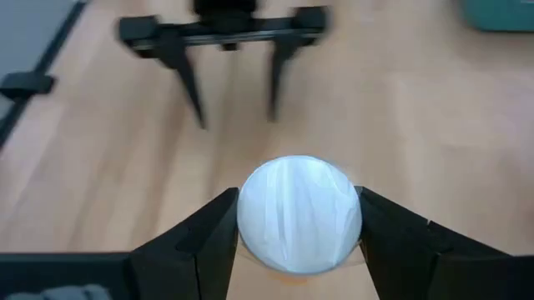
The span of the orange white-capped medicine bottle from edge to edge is 0.043m.
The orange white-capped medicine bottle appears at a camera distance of 0.091m.
